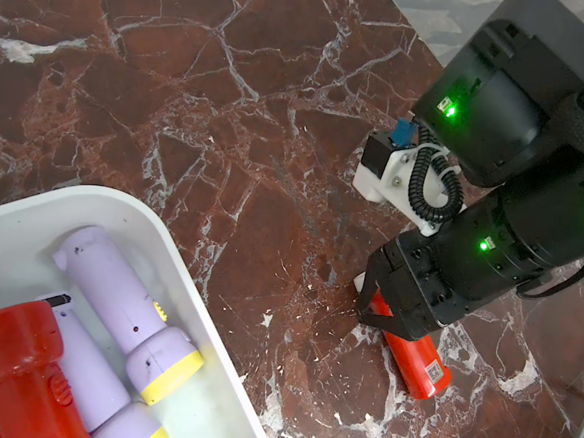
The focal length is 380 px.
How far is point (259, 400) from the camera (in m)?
0.304
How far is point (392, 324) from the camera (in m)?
0.300
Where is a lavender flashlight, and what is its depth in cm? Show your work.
Pixel: (165, 358)
Edges: (65, 238), (178, 385)
Span in pixels = sqrt((178 - 65)^2 + (385 - 238)^2) = 185 px
Real span ≈ 12.0 cm
Distance = focal length * real span / span in pixels = 380 * 12.0 / 185 = 24.6 cm
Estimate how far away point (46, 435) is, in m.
0.194
